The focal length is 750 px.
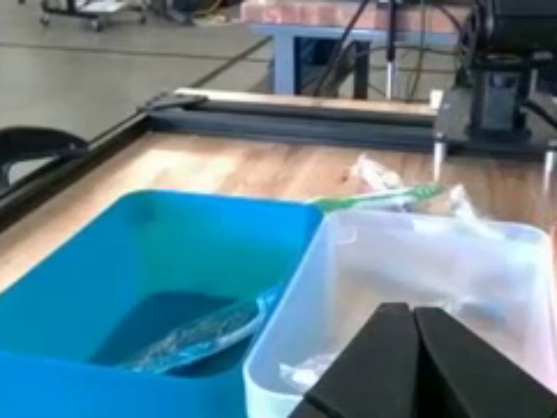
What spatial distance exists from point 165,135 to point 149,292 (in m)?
0.37

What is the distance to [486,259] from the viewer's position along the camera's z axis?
42.7cm

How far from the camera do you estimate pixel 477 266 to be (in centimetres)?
43.0

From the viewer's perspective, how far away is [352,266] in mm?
446

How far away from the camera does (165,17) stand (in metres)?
5.17

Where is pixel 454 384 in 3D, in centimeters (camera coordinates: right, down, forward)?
(1.9, 1.9, 7.8)

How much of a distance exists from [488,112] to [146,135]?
0.36 m

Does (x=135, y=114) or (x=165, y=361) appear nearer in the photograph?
(x=165, y=361)

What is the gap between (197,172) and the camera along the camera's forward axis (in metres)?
0.72

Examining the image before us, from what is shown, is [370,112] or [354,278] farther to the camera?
[370,112]

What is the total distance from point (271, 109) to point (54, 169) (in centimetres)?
26.9

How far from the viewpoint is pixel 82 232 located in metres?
0.44

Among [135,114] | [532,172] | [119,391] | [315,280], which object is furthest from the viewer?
[135,114]

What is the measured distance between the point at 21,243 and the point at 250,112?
35.4cm

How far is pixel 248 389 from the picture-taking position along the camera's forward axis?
0.944ft

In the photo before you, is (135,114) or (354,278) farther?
(135,114)

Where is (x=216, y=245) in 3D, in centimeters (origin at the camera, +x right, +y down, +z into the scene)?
(-3.8, 2.3, 47.6)

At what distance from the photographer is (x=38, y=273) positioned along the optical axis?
395 millimetres

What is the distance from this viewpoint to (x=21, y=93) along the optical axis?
13.652 ft

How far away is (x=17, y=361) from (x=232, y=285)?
0.607ft

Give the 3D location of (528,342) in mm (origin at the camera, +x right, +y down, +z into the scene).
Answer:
(141, 76, 411)

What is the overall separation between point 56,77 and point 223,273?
4200mm

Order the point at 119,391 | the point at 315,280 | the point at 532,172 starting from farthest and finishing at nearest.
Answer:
the point at 532,172
the point at 315,280
the point at 119,391
